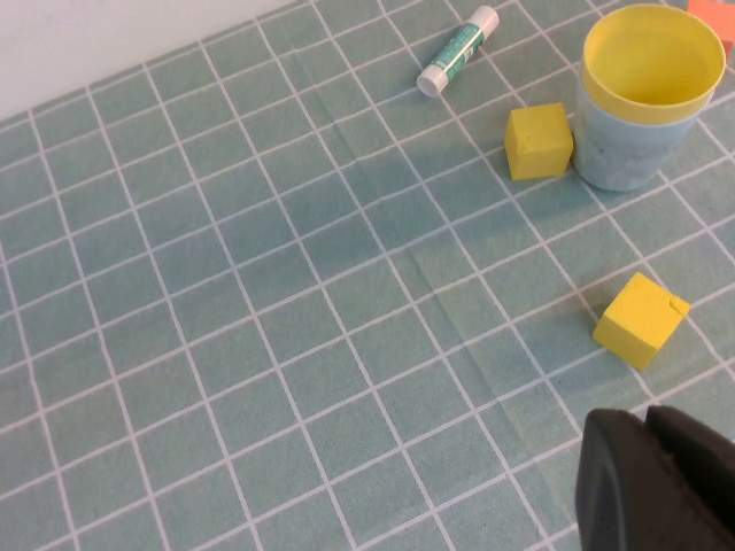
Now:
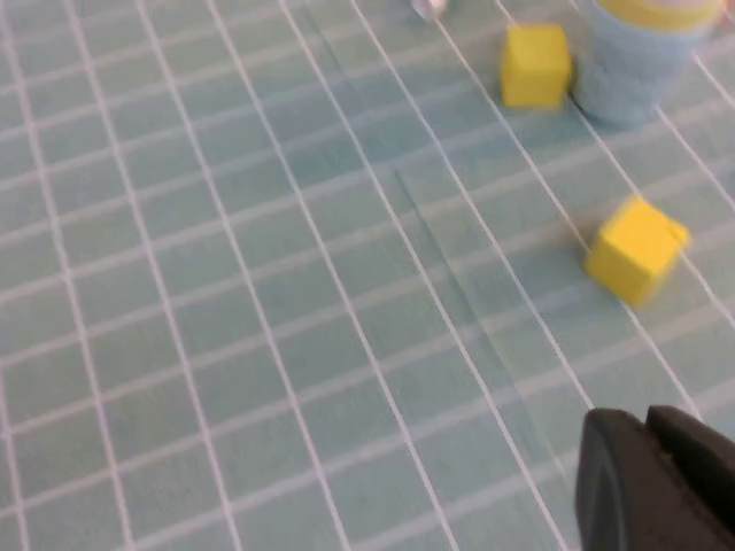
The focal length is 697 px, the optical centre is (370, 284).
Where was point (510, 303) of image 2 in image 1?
[525, 378]
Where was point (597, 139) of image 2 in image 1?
[601, 207]
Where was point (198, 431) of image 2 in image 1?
[240, 520]
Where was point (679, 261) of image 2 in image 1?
[684, 324]
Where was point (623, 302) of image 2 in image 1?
[632, 369]
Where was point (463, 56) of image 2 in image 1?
[467, 132]
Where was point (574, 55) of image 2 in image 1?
[573, 131]
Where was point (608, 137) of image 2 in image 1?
[611, 204]
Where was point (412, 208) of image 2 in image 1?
[427, 288]
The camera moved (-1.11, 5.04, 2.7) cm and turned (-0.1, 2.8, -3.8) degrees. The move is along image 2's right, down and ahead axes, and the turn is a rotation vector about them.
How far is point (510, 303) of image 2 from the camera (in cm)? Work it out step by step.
Match in image 1: (525, 378)
Lens distortion: small
Corrected for the turn = (525, 378) rotated by (0.1, -2.8, 3.8) degrees = (483, 385)
Shift in y = 385 - 303 = 82 px
Pixels from centre = 385 - 284 = 101 px
Depth = (focal length · move down - pixels from centre · move ahead) / shift = (697 · 5.04 - 101 · 2.7) / 82 = (3512.88 - 272.7) / 82 = 3240.18 / 82 = 39.5 cm
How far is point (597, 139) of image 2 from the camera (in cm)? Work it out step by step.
Match in image 1: (601, 207)
Lens distortion: small
Corrected for the turn = (601, 207) rotated by (0.1, -2.8, 3.8) degrees = (568, 221)
Shift in y = 221 - 139 = 82 px
Pixels from centre = 221 - 284 = -63 px
Depth = (focal length · move down - pixels from centre · move ahead) / shift = (697 · 5.04 - (-63) · 2.7) / 82 = (3512.88 - (-170.1)) / 82 = 3682.98 / 82 = 44.9 cm
